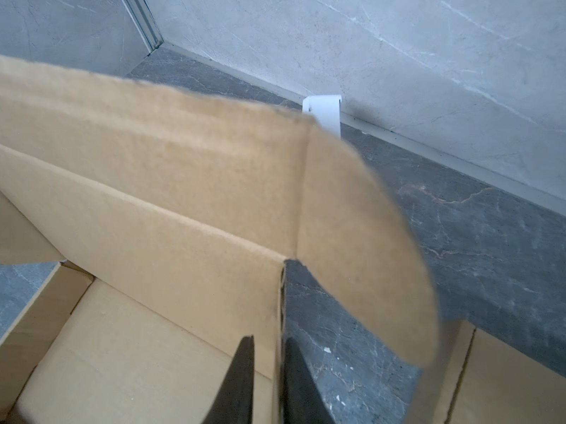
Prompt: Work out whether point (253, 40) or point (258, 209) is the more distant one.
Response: point (253, 40)

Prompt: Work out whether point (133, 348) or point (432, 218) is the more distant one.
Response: point (432, 218)

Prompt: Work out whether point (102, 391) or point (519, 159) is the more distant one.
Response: point (519, 159)

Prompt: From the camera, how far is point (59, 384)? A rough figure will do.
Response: 25 centimetres

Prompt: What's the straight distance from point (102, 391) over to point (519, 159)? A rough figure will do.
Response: 53 centimetres

